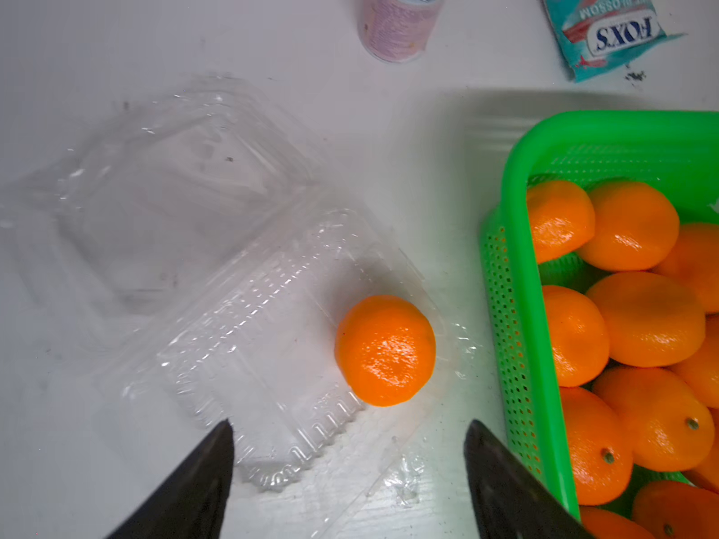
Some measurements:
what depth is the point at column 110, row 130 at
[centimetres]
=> 25.0 cm
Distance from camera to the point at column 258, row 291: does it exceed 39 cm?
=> no
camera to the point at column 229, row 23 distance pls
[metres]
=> 0.283 m
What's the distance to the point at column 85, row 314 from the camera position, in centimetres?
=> 22.8 cm
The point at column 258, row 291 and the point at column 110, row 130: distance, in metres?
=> 0.184 m
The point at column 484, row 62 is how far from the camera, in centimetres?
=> 32.8 cm
